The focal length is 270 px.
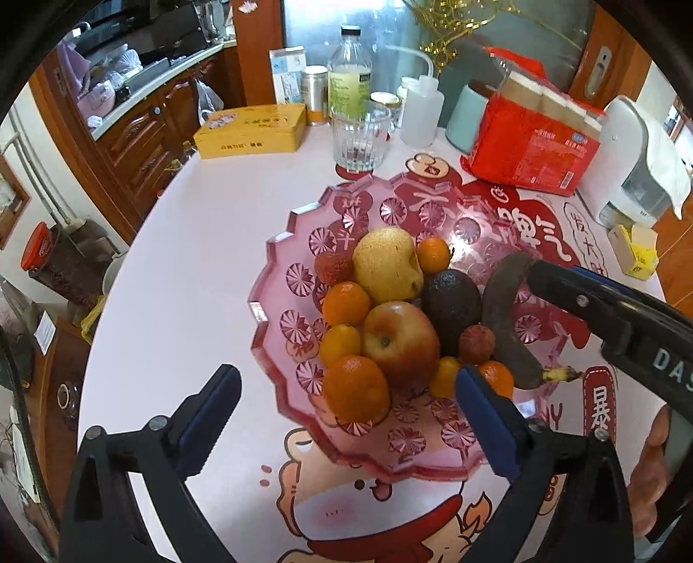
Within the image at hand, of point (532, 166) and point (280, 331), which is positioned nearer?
point (280, 331)

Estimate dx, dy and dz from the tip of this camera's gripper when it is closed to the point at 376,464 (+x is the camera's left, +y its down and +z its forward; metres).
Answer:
(-0.020, 0.071, 0.009)

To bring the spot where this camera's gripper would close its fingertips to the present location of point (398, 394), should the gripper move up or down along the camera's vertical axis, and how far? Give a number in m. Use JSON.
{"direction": "down", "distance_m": 0.048}

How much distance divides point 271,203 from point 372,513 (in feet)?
1.198

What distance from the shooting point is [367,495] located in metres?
0.183

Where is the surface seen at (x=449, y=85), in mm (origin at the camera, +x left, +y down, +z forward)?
(-208, -415, 377)

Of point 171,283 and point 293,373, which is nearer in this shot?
point 293,373

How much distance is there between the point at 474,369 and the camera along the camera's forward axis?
10.2 cm

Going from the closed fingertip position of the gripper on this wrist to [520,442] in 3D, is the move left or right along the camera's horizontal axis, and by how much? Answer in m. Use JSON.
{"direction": "right", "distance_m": 0.054}

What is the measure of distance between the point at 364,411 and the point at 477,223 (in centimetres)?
22.0

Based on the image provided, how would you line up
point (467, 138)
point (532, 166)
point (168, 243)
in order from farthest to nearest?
point (467, 138), point (532, 166), point (168, 243)

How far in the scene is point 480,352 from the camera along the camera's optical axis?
181 mm

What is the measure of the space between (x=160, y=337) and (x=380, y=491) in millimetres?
270

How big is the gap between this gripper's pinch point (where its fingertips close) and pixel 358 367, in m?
0.038

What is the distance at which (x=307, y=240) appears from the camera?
233mm

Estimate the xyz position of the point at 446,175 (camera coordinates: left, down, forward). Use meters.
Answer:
(-0.160, -0.186, 0.368)

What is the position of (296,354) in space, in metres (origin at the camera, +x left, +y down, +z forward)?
(0.035, 0.045, 0.191)

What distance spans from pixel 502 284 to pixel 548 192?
35.0cm

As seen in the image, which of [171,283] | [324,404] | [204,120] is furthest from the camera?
[204,120]

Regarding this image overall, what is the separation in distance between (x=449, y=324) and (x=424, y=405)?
72 mm

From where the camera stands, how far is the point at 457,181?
14.31 inches

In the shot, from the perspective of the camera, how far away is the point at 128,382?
0.695ft

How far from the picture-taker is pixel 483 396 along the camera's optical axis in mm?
85

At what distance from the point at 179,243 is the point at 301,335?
0.732 ft

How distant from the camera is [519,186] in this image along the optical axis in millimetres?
365

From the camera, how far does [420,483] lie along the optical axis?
0.188 metres

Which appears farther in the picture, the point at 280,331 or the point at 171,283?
the point at 171,283
